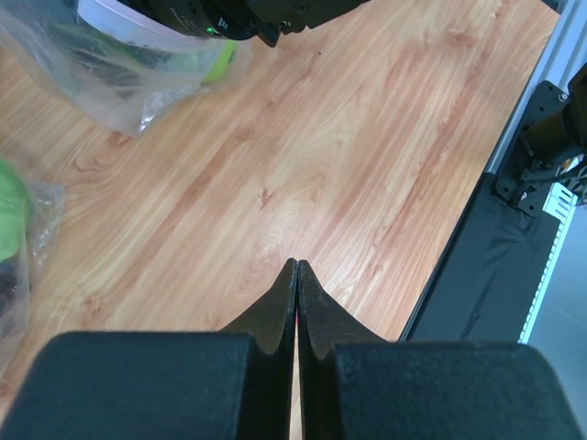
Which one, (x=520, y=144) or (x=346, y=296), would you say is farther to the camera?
(x=520, y=144)

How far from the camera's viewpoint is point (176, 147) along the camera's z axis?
1.219 ft

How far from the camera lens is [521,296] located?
0.419m

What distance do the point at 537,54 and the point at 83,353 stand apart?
0.656 meters

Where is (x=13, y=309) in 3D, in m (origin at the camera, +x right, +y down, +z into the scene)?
(-0.229, 0.069, 0.282)

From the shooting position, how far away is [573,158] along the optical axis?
43.2cm

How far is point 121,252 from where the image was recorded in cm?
34.0

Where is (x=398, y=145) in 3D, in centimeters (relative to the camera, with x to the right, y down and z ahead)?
(11.9, -9.3, 43.1)

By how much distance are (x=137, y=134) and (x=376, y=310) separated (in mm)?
311

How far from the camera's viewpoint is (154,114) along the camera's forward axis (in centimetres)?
36.9

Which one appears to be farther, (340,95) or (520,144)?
(520,144)

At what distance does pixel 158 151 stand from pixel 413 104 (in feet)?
1.012

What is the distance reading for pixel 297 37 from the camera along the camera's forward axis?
1.414ft

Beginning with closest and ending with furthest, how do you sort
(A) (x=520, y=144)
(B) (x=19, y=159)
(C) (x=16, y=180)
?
(C) (x=16, y=180)
(B) (x=19, y=159)
(A) (x=520, y=144)

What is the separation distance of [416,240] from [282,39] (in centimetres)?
28.6

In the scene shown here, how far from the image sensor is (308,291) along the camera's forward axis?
11.0cm

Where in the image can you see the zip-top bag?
[110,83]

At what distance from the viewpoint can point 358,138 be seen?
1.380 feet
